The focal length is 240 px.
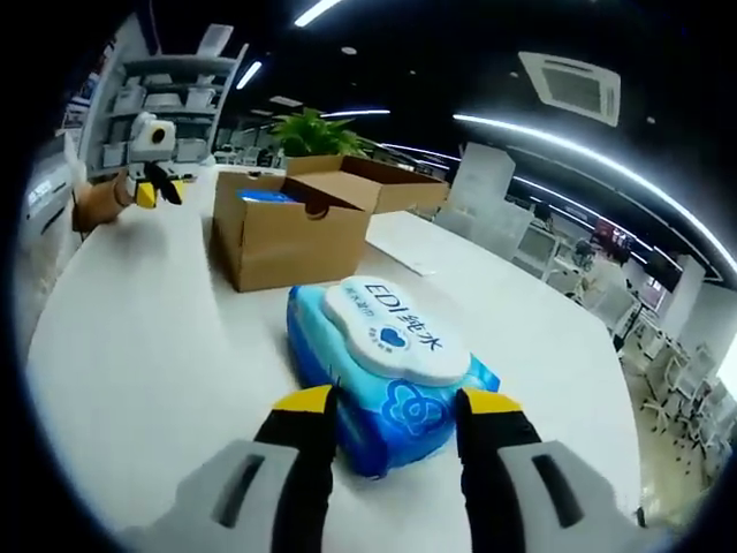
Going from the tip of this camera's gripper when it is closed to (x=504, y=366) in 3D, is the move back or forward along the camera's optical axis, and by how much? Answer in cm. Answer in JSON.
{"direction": "forward", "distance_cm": 11.1}

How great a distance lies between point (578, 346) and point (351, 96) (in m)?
5.429

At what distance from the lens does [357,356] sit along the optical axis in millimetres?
112

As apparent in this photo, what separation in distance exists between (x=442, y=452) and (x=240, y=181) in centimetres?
50.7

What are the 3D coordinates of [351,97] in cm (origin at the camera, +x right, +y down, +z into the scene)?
(-78.1, -383.9, 395.0)

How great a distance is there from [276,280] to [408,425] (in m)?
0.205

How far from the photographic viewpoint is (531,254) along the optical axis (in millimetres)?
2096

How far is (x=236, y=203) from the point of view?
0.206m

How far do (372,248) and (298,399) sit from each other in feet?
1.300

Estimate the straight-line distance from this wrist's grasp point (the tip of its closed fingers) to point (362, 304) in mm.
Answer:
51

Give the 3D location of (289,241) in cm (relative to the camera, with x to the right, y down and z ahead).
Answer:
(-10.0, -3.9, 22.6)

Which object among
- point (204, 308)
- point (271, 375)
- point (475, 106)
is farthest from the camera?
point (475, 106)

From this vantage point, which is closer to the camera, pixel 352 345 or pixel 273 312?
pixel 352 345

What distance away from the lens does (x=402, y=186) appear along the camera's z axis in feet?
0.946

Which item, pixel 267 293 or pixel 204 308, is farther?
pixel 267 293

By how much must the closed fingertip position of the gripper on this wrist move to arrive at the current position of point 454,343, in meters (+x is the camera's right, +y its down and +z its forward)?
(0.025, -0.020, 0.000)

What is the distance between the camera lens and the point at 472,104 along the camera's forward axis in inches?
111.60

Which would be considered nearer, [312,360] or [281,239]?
[312,360]

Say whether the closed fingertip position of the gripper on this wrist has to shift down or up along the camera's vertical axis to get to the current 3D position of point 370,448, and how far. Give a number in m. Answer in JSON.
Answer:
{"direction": "down", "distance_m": 0.019}

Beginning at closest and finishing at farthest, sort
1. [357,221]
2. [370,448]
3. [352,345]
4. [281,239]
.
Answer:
1. [370,448]
2. [352,345]
3. [281,239]
4. [357,221]

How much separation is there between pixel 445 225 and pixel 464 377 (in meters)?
1.149

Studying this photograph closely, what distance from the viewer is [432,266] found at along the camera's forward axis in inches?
18.93

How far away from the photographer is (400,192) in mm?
293

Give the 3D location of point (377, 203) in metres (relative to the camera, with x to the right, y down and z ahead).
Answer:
(-0.014, -0.093, 0.280)

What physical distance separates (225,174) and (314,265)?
11.75 inches

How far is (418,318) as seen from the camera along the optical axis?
14.1 cm

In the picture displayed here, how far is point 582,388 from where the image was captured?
22.7cm
